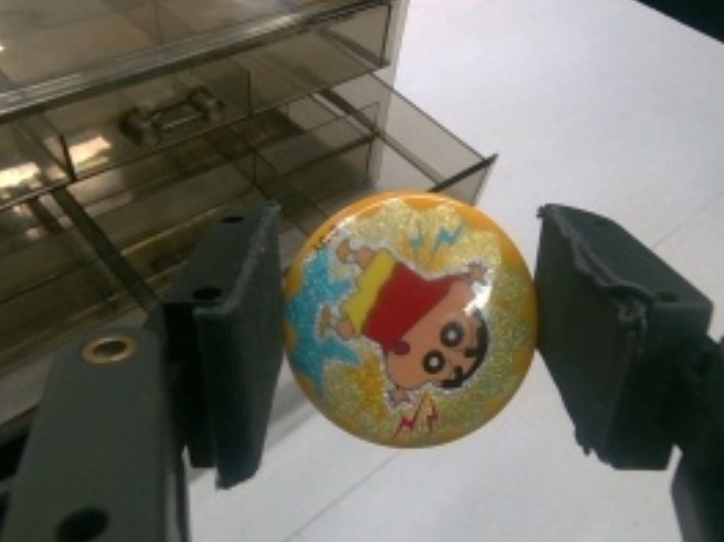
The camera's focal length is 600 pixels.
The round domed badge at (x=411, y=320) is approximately 4 cm in width.
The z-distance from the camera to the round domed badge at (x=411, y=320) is 9 cm.
